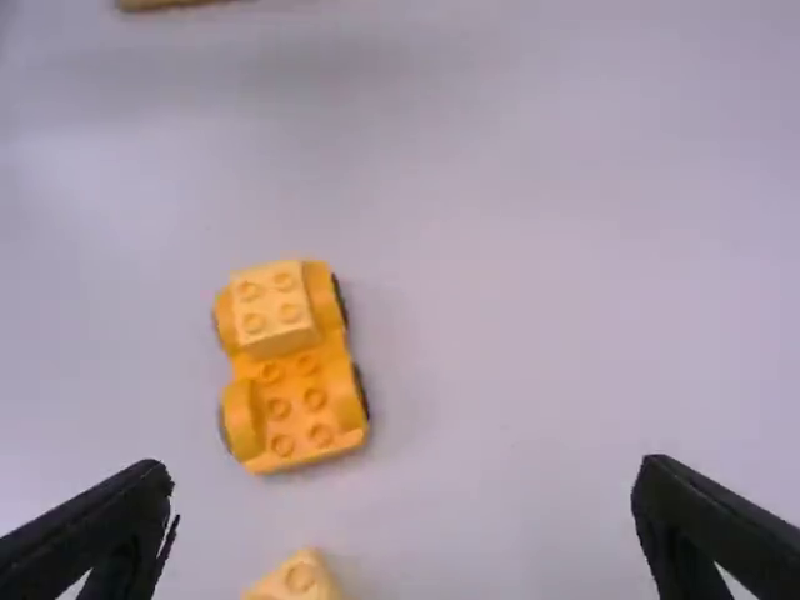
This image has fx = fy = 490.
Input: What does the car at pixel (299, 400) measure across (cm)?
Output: around 5.2 cm
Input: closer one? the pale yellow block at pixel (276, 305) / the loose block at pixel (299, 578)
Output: the loose block
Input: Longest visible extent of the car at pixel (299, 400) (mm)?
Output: around 89 mm
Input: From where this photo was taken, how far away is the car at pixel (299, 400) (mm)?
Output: around 207 mm
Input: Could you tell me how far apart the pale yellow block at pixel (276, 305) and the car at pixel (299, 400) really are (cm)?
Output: around 4.1 cm
